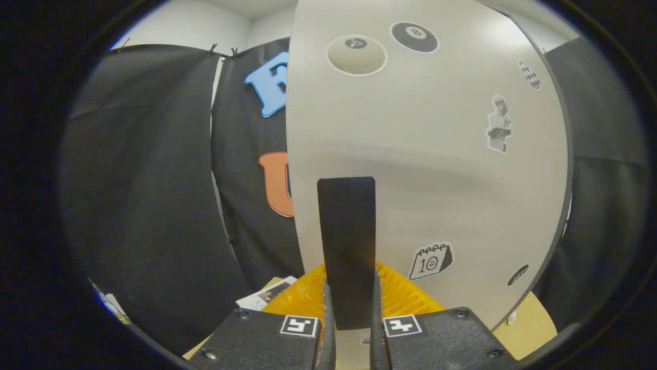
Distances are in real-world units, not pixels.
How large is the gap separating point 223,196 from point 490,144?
104.5cm

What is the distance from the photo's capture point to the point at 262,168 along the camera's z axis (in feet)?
2.816

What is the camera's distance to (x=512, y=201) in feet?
0.506

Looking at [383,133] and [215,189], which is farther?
[215,189]

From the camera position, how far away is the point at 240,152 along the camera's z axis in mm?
890

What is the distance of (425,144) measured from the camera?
0.151 metres

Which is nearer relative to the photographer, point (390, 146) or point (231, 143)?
point (390, 146)

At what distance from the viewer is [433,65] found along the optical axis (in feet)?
0.456

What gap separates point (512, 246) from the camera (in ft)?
0.524

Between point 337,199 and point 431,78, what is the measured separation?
152mm

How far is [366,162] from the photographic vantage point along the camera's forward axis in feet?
0.503

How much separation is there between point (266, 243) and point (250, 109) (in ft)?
2.423

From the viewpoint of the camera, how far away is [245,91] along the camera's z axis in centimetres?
90.5

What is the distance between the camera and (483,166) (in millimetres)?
151

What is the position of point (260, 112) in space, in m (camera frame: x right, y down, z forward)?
(-0.336, -0.400, 0.880)

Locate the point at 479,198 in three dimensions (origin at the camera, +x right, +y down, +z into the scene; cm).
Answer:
(14.5, 1.4, 15.5)

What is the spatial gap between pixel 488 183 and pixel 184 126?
112.6 cm

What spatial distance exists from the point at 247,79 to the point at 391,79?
42.53 inches

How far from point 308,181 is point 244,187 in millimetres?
820

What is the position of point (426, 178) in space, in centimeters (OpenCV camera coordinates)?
(8.1, -0.6, 15.5)

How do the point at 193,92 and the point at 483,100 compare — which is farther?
the point at 193,92
